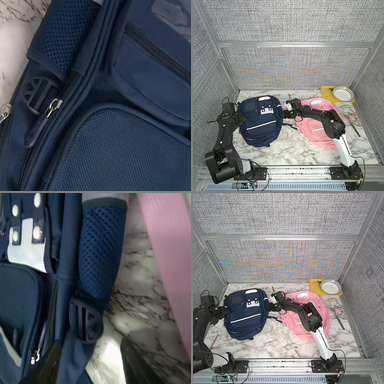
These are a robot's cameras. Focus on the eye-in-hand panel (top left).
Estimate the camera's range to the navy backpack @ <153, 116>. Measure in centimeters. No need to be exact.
21 cm
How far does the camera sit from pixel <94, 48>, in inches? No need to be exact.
7 in
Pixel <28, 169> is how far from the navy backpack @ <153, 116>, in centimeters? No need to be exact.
12 cm
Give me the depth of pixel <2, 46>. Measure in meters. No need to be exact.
0.19 m
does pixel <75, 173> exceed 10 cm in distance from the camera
yes
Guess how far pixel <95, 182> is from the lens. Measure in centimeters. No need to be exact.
19 cm
